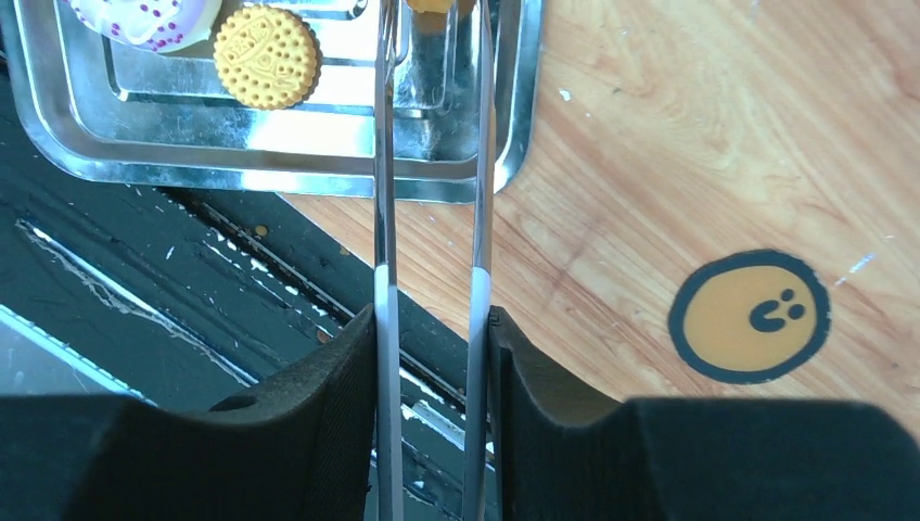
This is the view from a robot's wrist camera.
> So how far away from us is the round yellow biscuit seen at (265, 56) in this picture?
22.6 cm
